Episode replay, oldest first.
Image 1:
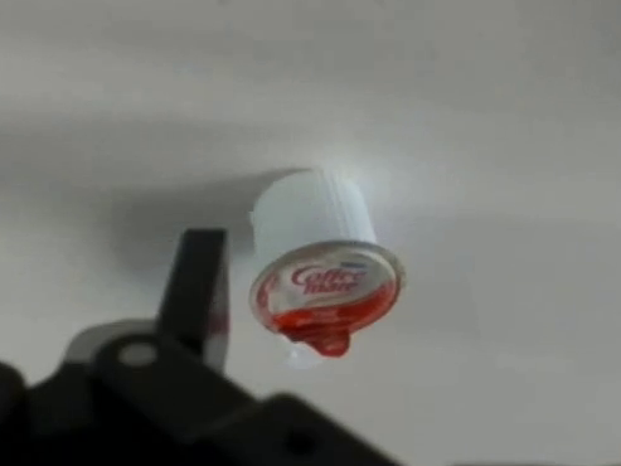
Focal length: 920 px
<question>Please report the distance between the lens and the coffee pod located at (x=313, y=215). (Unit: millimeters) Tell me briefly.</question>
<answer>Depth: 202 mm.</answer>
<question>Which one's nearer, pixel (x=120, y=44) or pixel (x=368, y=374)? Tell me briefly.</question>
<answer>Closer: pixel (x=120, y=44)</answer>
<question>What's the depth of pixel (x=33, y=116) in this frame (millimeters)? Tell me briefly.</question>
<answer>I'd say 195 mm.</answer>
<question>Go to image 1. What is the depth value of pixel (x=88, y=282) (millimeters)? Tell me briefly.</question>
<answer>Roughly 237 mm.</answer>
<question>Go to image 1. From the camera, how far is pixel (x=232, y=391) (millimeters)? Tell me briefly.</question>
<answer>About 106 mm.</answer>
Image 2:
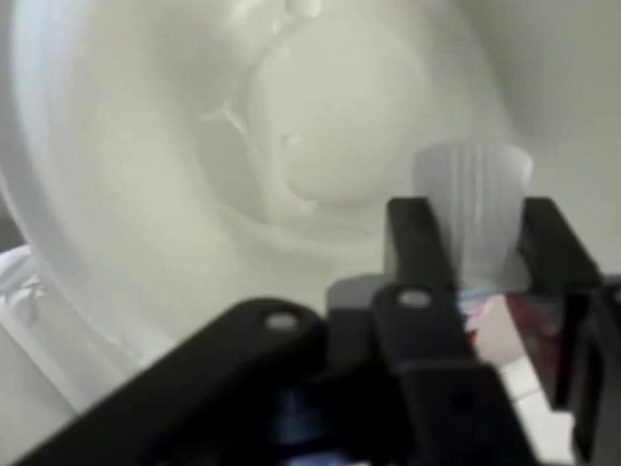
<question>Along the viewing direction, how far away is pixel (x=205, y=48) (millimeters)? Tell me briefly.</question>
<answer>About 239 mm from the camera.</answer>
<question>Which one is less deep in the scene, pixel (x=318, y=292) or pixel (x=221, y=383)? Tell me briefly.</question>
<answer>pixel (x=221, y=383)</answer>
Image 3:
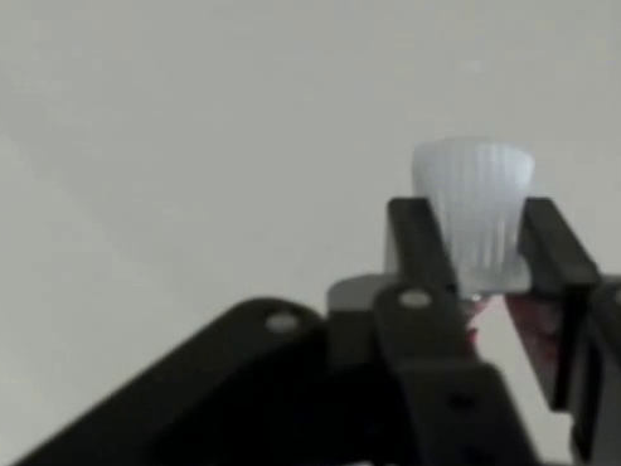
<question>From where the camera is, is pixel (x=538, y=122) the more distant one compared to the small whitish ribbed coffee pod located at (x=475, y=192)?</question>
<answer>Yes.</answer>
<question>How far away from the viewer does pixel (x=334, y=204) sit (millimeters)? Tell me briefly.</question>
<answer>Maybe 440 mm.</answer>
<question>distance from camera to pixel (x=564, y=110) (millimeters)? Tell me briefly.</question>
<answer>It's roughly 394 mm from the lens.</answer>
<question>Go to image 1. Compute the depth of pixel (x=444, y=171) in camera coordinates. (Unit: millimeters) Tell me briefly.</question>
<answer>Looks like 223 mm.</answer>
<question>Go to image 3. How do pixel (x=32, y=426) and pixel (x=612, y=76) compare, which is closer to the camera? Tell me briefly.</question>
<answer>Pixel (x=612, y=76).</answer>
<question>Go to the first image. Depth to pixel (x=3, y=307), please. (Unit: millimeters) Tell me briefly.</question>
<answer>Roughly 240 mm from the viewpoint.</answer>
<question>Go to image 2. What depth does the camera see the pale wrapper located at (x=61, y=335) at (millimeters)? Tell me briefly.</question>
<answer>226 mm from the camera.</answer>
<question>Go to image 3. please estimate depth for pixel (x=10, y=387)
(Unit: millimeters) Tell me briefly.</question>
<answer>That's 529 mm.</answer>
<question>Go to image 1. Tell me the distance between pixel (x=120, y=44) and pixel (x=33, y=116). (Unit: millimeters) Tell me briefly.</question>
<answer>27 mm or so.</answer>
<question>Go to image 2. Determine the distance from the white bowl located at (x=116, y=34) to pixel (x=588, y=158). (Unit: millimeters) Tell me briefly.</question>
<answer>Just about 114 mm.</answer>
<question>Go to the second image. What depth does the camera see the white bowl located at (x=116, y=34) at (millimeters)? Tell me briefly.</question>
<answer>Roughly 215 mm from the viewpoint.</answer>
